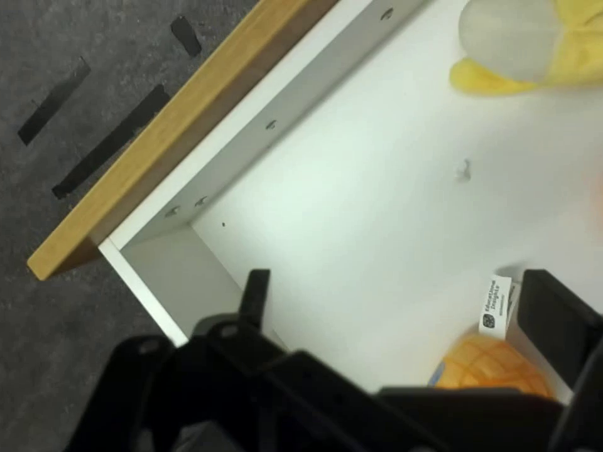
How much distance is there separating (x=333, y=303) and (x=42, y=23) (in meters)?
1.225

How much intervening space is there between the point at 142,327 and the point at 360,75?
1.250 m

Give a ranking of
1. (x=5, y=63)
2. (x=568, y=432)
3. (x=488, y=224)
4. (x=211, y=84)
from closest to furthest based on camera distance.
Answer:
(x=568, y=432), (x=211, y=84), (x=488, y=224), (x=5, y=63)

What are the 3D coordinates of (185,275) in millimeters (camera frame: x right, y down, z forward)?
(-91, 39, 361)

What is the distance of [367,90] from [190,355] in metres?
0.269

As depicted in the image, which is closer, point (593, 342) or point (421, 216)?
point (593, 342)

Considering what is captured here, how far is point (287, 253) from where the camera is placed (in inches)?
15.15

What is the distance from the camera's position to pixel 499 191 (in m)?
0.326

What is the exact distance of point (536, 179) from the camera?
1.041ft

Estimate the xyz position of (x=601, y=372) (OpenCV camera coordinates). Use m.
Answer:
(0.060, 0.029, 0.092)

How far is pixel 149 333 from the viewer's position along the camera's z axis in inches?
54.18

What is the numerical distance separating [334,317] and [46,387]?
63.29 inches

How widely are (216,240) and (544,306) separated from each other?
299 millimetres

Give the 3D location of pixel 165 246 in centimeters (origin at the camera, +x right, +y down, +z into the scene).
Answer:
(-10.7, 1.6, 36.4)

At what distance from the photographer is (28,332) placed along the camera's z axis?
1559mm

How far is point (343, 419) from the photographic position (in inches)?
3.13

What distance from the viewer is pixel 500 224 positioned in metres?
0.330

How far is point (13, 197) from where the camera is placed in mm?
1384

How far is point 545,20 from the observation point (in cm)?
26.0

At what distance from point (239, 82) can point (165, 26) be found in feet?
3.205

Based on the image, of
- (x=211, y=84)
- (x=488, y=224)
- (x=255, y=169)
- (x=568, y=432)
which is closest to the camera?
(x=568, y=432)

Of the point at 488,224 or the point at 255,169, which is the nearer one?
the point at 488,224
